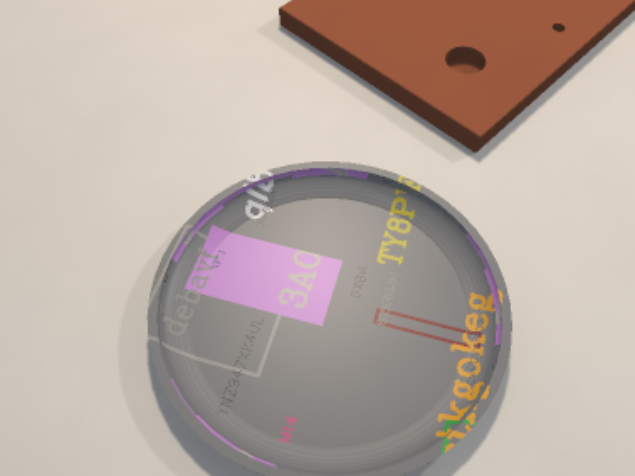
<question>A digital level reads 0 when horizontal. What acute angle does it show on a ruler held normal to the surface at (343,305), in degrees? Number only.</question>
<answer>90</answer>
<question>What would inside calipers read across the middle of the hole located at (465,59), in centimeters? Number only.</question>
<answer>2.1</answer>
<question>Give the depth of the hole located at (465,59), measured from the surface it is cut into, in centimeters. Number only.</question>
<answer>0.9</answer>
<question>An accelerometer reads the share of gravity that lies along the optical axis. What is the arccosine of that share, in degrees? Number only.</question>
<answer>34</answer>
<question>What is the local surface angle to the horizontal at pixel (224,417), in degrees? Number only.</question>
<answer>20</answer>
